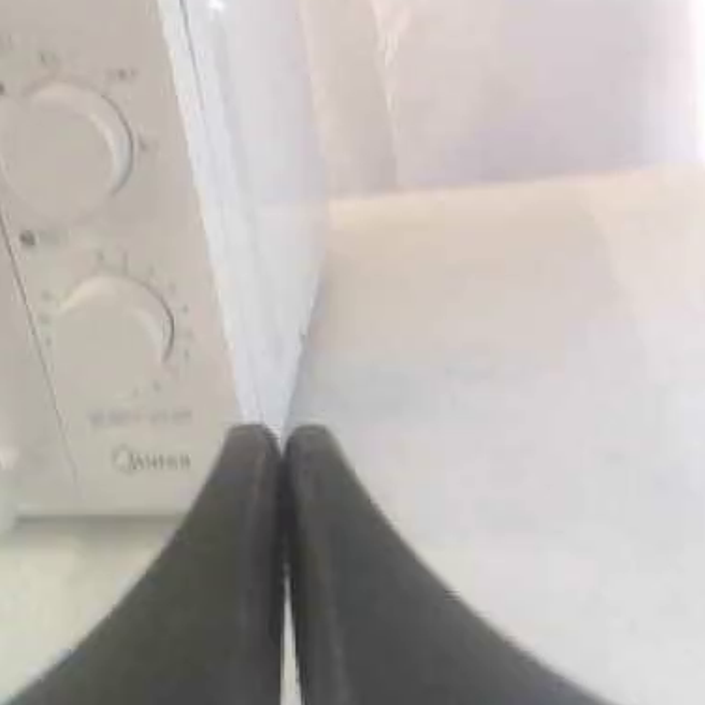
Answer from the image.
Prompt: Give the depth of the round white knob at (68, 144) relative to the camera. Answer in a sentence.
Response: The z-distance from the camera to the round white knob at (68, 144) is 0.332 meters.

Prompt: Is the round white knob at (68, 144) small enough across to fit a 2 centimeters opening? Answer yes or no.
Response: no

